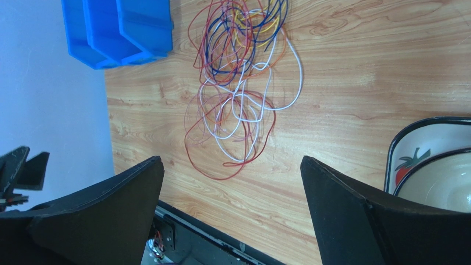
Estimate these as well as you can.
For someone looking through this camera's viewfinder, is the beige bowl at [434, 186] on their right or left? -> right
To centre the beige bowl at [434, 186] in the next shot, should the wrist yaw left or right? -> right
